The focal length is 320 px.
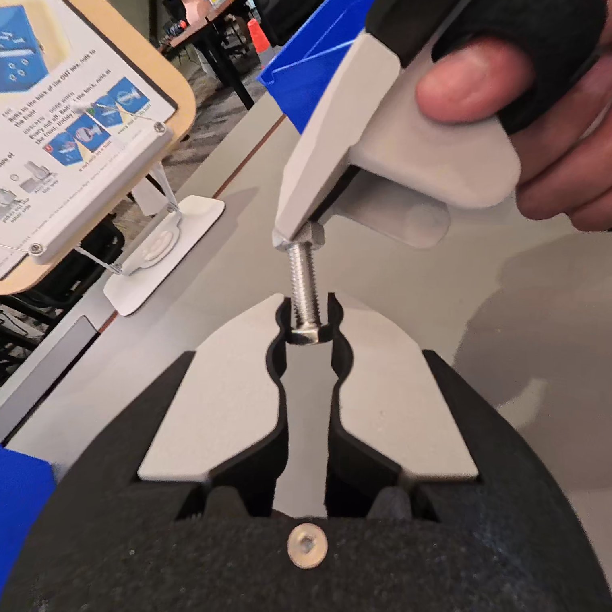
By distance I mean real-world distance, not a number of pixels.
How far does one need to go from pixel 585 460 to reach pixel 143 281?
0.523m

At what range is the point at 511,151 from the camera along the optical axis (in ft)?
0.310

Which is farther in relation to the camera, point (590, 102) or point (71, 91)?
point (71, 91)

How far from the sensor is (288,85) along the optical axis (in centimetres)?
39.5

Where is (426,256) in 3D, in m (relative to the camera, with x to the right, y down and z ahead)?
(0.095, -0.038, 0.255)

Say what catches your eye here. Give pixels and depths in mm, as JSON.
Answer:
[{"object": "grey table", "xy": [553, 373], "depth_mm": 168}, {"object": "tilted instruction board", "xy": [31, 113], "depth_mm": 368}]

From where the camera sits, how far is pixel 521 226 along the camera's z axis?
0.747 ft

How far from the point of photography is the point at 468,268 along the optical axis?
9.06 inches

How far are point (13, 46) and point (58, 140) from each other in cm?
10.0

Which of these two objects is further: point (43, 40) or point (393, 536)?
point (43, 40)

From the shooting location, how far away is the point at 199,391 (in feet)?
0.264

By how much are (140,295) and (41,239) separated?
0.138 metres

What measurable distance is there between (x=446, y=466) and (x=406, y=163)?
0.259 feet

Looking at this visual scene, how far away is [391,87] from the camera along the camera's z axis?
9.1 cm

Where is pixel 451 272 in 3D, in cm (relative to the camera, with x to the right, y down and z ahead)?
(10.6, -2.3, 23.5)

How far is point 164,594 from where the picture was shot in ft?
0.140

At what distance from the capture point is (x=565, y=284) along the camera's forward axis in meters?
0.190

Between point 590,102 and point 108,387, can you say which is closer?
point 590,102
